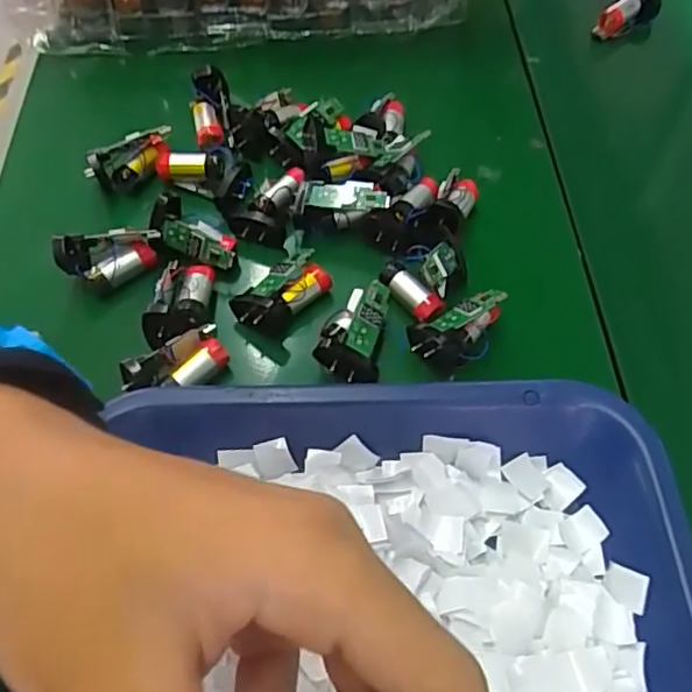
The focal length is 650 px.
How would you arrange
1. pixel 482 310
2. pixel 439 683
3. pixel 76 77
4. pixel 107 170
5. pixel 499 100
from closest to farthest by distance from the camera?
1. pixel 439 683
2. pixel 482 310
3. pixel 107 170
4. pixel 76 77
5. pixel 499 100

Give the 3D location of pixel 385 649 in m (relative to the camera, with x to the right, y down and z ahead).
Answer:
(0.007, 0.058, 0.124)

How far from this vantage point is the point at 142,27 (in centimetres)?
44.7

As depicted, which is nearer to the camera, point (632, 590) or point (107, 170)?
point (632, 590)

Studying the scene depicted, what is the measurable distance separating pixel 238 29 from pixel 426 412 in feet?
1.017

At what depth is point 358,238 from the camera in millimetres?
372

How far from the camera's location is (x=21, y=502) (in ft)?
0.461

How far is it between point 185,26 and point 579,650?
0.442m

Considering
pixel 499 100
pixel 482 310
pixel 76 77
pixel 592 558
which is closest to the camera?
pixel 592 558

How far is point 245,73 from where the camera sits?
507 mm

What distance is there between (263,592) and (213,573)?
0.010 metres

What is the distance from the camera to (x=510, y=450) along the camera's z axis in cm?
29.4

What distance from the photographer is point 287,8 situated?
1.429 feet

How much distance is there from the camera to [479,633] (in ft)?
0.808

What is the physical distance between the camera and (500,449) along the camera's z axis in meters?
0.291

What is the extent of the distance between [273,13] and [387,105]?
0.108 meters

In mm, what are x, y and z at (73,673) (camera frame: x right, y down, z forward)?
(-53, 64, 126)

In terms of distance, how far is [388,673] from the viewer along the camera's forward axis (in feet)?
0.408

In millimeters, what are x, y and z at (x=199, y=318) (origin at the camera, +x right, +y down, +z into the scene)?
(-73, -14, 321)

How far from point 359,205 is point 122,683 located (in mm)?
274

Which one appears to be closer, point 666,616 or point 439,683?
point 439,683

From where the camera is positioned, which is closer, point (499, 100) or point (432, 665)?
point (432, 665)

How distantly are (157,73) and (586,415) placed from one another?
38.3cm
